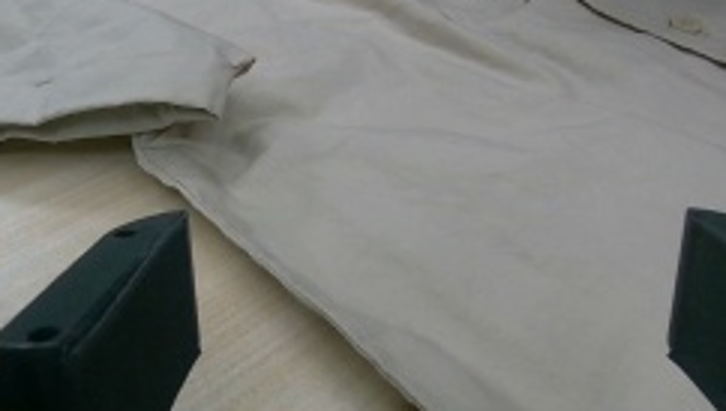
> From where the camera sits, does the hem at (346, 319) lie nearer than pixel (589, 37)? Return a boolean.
true
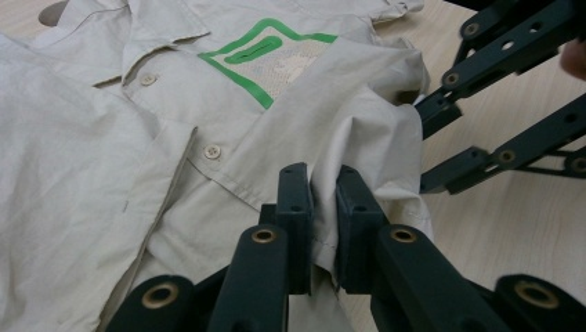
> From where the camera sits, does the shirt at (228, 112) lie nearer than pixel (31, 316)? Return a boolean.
false
